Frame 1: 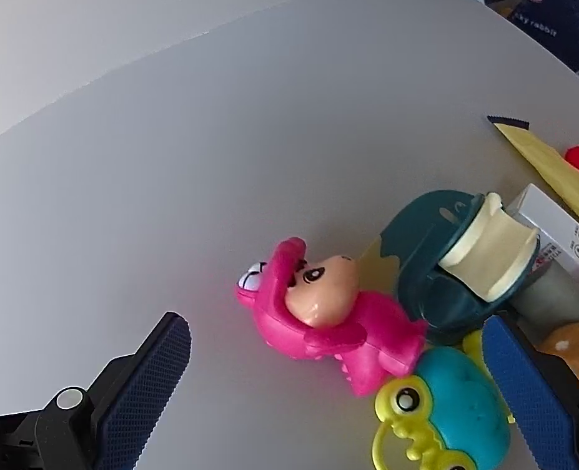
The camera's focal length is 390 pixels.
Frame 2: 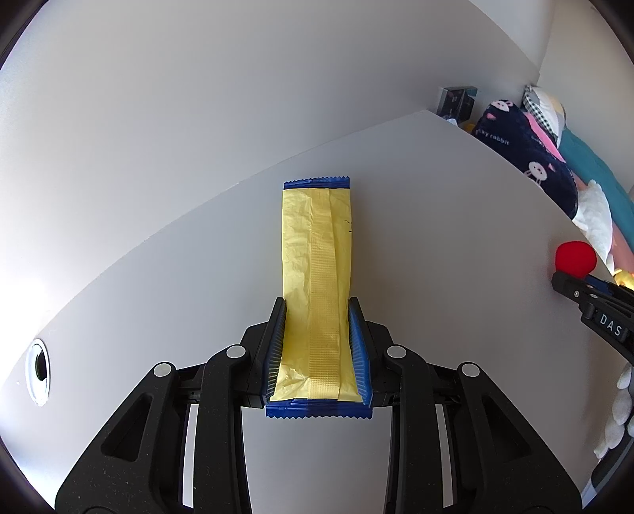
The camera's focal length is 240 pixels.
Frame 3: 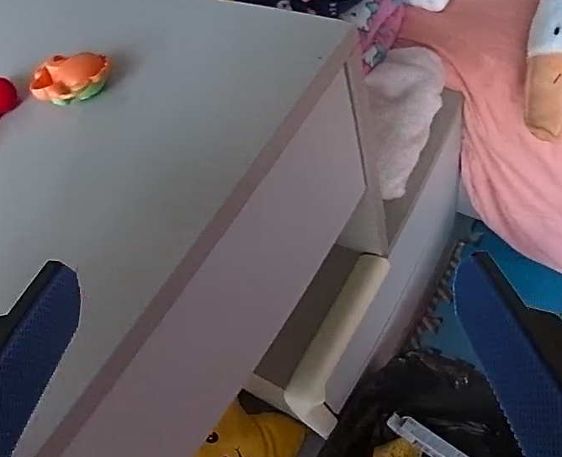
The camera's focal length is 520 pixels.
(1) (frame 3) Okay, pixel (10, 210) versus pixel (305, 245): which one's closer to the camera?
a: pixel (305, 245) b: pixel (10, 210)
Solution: b
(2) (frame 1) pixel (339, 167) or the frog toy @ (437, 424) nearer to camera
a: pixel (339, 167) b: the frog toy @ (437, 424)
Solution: b
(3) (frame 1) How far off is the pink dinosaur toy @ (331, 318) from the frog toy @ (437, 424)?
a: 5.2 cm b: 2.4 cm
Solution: a
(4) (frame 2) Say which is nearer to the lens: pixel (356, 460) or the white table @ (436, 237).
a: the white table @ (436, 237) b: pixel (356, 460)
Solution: b
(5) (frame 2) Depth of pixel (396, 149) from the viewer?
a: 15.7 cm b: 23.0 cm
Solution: b
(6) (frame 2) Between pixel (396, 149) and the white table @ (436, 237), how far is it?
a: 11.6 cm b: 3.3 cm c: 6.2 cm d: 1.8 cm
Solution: a
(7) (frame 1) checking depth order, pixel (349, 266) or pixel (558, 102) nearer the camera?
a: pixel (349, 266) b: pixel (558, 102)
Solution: a
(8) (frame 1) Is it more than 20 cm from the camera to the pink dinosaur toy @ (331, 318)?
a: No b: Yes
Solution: a
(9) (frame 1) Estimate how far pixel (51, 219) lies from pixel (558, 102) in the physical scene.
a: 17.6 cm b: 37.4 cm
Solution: b
